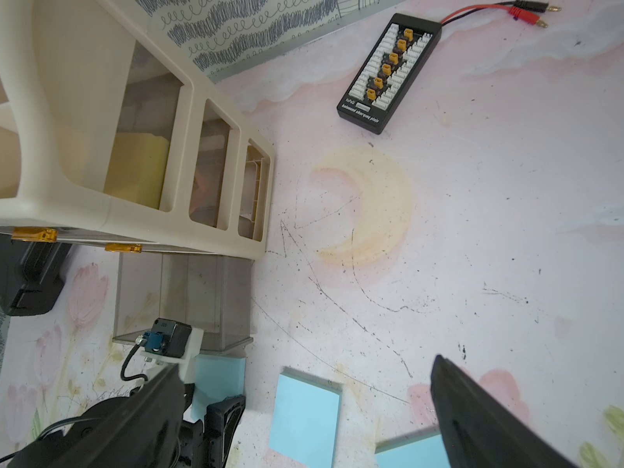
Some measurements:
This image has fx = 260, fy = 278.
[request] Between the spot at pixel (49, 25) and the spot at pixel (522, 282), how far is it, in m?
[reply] 0.41 metres
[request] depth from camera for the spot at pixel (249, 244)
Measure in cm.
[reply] 32 centimetres
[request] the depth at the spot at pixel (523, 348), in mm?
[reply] 257 millimetres
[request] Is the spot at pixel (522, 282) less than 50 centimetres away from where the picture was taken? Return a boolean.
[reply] true
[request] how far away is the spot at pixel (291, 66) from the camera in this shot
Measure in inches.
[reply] 16 inches
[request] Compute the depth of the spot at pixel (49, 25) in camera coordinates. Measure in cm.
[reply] 14 centimetres
